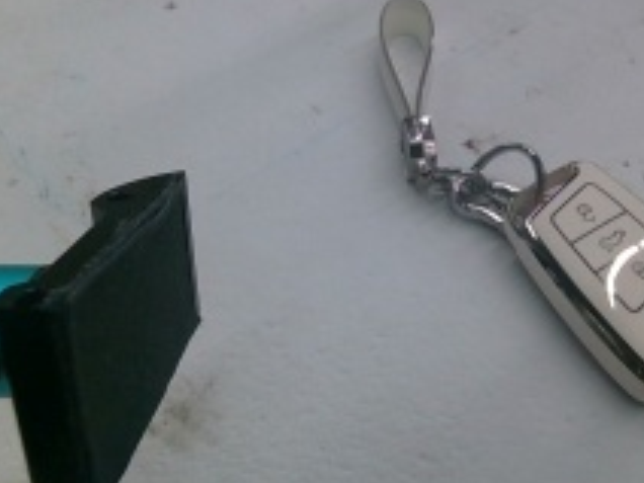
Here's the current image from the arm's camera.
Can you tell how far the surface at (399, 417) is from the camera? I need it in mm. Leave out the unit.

155

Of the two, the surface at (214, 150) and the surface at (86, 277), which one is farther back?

surface at (214, 150)

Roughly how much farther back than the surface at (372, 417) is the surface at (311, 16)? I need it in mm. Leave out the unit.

122

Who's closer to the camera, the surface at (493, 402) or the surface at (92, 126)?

surface at (493, 402)

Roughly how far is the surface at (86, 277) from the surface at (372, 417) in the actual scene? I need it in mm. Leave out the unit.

97

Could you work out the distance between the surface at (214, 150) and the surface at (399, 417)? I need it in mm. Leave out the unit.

111

